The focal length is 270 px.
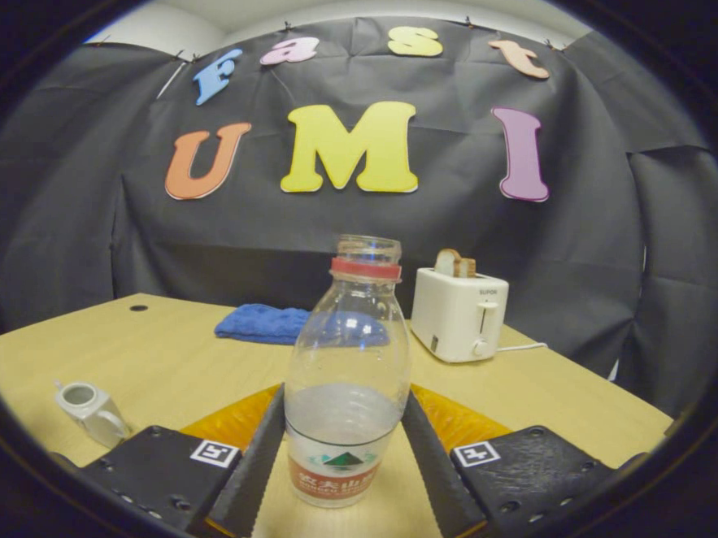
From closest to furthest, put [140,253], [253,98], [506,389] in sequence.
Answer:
[506,389]
[253,98]
[140,253]

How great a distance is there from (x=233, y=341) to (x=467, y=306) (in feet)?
1.354

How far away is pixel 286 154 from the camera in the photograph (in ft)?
2.096

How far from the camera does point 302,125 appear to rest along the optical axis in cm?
62.2

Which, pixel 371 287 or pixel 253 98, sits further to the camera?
pixel 253 98

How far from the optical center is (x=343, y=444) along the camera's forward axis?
3.65 inches

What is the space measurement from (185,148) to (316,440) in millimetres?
1054

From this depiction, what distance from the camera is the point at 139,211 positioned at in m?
0.729

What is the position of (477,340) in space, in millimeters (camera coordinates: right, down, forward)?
(200, 134, 388)

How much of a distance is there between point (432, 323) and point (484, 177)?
16.12 inches

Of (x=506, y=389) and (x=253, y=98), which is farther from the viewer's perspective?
(x=253, y=98)

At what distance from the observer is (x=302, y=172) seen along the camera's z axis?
0.632 meters

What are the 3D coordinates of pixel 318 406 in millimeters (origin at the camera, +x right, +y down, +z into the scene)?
(-17, 67, 96)

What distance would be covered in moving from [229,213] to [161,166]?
47.8 centimetres

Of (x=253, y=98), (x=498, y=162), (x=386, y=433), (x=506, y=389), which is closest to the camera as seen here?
(x=386, y=433)

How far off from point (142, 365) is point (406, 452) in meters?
0.385

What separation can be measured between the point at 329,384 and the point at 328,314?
0.034 meters

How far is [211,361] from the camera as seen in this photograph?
0.337 m

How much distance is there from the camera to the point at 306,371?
101 mm

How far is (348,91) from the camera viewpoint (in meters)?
0.595

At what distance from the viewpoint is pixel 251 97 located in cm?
65.6

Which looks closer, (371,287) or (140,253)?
(371,287)

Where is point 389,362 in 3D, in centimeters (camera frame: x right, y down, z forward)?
(1.3, 4.5, 10.2)
